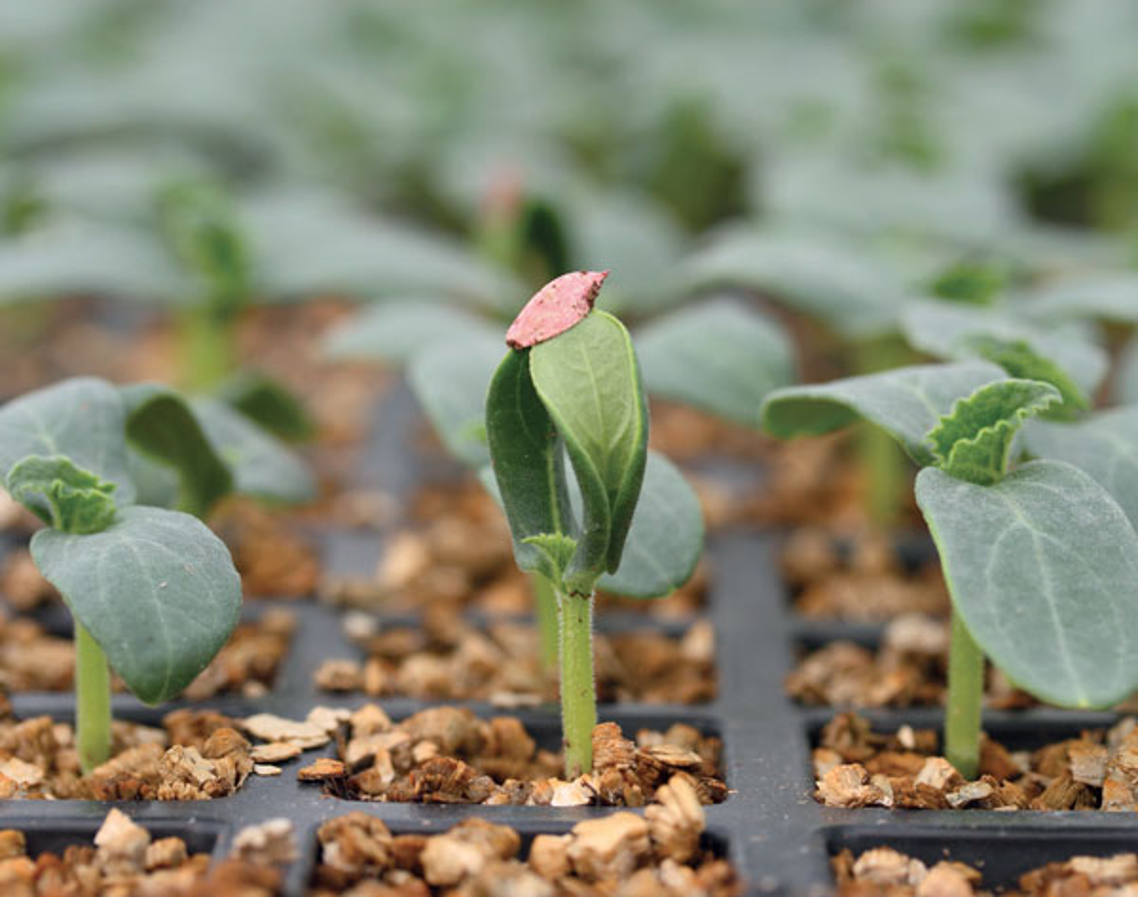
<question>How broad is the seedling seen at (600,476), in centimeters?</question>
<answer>1.6 centimeters</answer>
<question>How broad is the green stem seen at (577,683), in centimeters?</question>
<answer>0.3 centimeters</answer>
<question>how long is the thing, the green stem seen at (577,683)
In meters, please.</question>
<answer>0.018 meters</answer>
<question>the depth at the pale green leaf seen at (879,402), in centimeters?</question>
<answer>20.0 centimeters</answer>
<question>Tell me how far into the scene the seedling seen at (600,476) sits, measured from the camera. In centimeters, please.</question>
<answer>18.1 centimeters</answer>
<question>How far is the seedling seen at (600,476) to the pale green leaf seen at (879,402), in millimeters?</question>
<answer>35 millimeters</answer>
